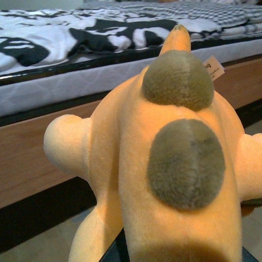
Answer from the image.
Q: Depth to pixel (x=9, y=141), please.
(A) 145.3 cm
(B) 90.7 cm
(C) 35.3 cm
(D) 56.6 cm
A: C
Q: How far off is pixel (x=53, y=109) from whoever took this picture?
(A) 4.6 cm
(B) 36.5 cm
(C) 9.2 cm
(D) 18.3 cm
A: B
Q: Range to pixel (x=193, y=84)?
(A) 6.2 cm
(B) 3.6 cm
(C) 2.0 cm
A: A
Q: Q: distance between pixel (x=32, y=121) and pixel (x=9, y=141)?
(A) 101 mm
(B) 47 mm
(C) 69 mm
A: B
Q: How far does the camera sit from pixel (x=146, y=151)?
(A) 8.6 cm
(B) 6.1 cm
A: B
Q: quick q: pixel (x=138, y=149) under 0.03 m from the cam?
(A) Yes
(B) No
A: B
